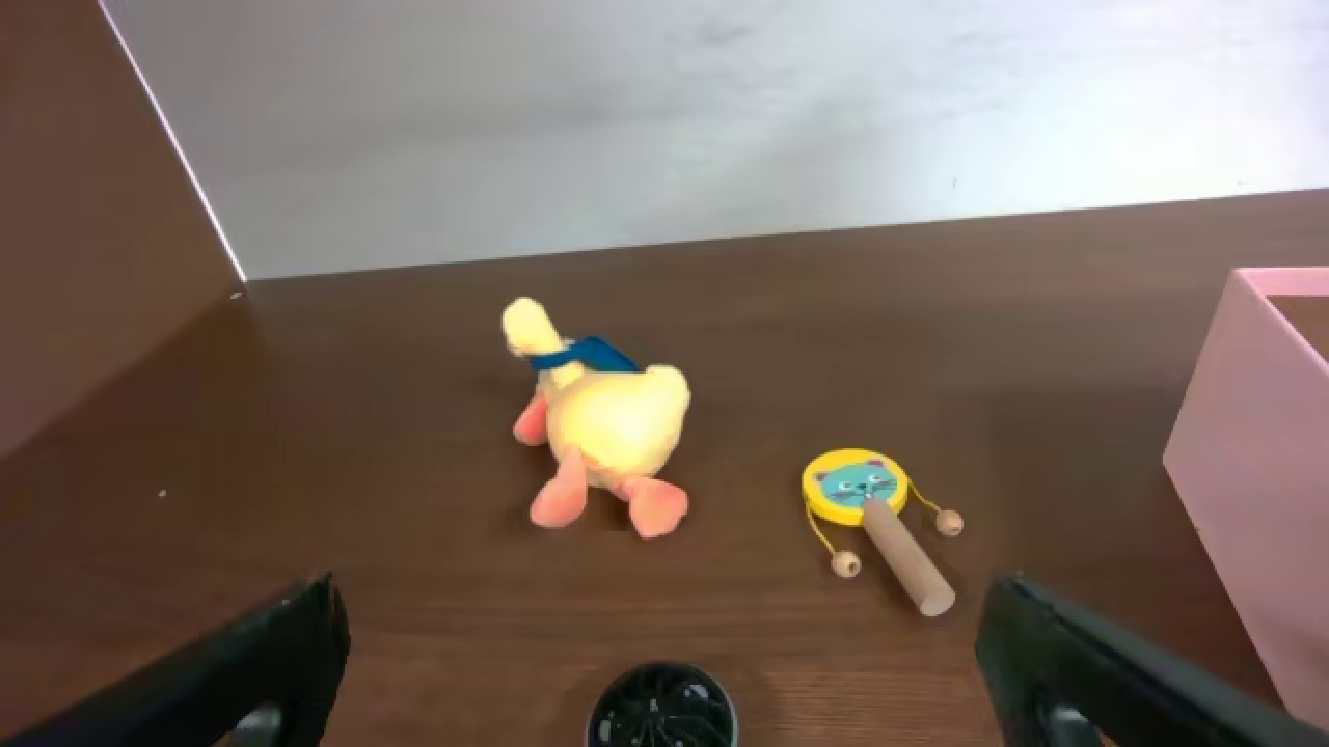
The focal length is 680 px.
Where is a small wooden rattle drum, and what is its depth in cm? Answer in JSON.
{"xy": [856, 484], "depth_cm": 32.6}
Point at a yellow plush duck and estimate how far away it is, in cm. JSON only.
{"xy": [607, 413], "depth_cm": 33.6}
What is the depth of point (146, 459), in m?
0.453
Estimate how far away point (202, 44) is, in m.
0.586
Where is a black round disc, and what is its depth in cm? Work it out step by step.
Location: (667, 706)
Opposite edges: (597, 705), (731, 705)
Apparent span = 731 − 597 = 134 px
Real span ≈ 4.8 cm
Depth = focal length × real span / apparent span = 680 × 4.8 / 134 = 24.4 cm
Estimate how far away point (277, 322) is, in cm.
61.1
